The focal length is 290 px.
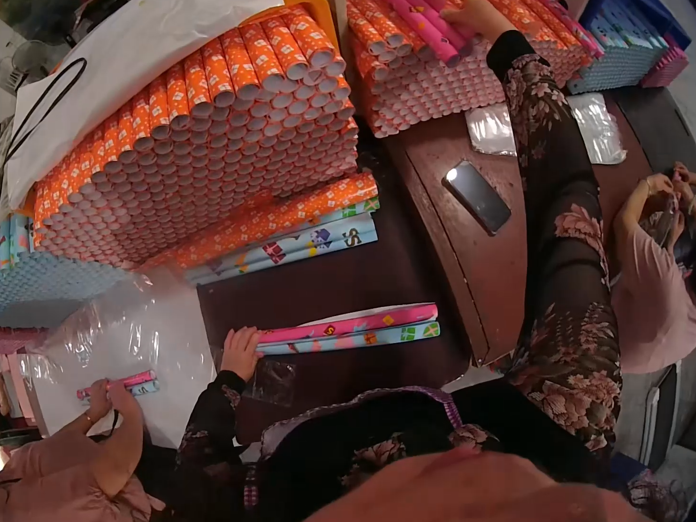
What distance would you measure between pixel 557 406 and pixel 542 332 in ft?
0.22

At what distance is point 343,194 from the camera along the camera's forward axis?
1.907 feet

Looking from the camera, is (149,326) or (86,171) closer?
(86,171)

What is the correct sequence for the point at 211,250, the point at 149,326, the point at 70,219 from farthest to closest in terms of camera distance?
the point at 149,326, the point at 211,250, the point at 70,219

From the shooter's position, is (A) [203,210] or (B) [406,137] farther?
(B) [406,137]

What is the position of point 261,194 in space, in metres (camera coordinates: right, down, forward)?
(-0.173, -0.134, 0.560)

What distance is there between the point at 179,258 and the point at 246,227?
0.18 metres

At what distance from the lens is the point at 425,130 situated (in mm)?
596

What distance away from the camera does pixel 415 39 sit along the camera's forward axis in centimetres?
34.4

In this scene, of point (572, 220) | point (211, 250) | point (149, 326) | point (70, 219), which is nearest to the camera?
point (572, 220)

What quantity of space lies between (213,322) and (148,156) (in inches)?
18.33

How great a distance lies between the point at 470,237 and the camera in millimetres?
567

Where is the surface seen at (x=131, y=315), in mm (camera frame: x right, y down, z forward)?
(-613, 161, 658)

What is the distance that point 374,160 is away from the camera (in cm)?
69.4

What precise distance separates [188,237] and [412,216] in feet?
1.76

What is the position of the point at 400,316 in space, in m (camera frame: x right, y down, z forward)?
(0.111, 0.116, 0.604)

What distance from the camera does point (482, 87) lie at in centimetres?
51.2

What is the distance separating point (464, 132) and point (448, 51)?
0.30 metres

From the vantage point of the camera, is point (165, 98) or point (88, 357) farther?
point (88, 357)

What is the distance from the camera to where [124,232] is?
0.45 meters

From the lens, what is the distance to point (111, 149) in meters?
0.27

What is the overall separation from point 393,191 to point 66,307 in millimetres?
1121

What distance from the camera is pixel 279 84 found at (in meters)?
0.29
